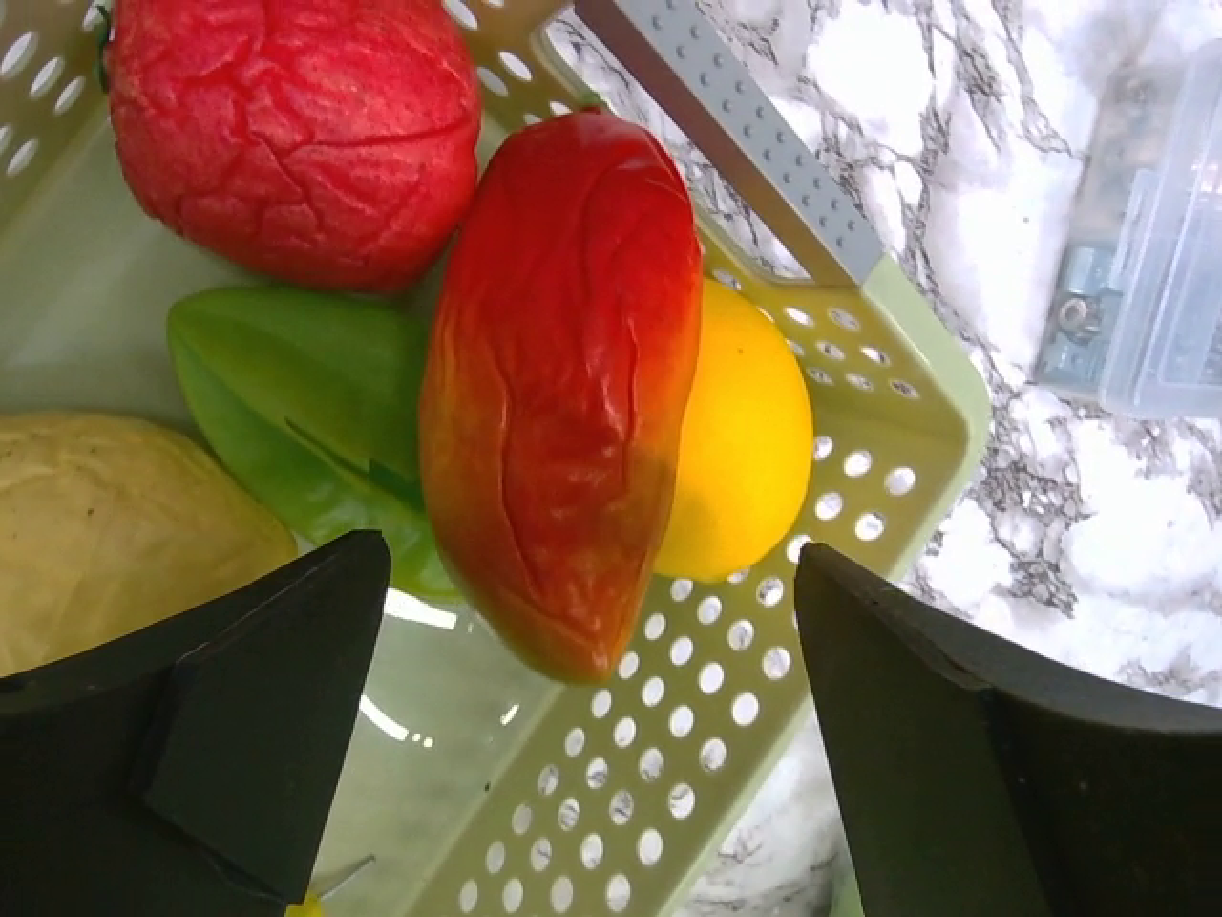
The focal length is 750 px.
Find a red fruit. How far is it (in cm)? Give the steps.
Pixel: (294, 134)
Edge pixels: (117, 146), (474, 146)
Size in pixels = 474 - 117 = 357 px
Real size ≈ 6.2 cm
Depth = focal length · real size / size in pixels = 750 · 6.2 / 357 = 13.0 cm
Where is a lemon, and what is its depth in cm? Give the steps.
Pixel: (749, 421)
Edge pixels: (722, 580), (767, 318)
Size in pixels = √((767 - 722)² + (580 - 318)²) = 266 px
Real size ≈ 6.9 cm
Depth = focal length · real size / size in pixels = 750 · 6.9 / 266 = 19.5 cm
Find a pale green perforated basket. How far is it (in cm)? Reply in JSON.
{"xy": [503, 791], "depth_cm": 24.8}
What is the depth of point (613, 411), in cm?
13.0
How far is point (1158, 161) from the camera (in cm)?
27.9
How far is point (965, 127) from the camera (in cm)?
26.8
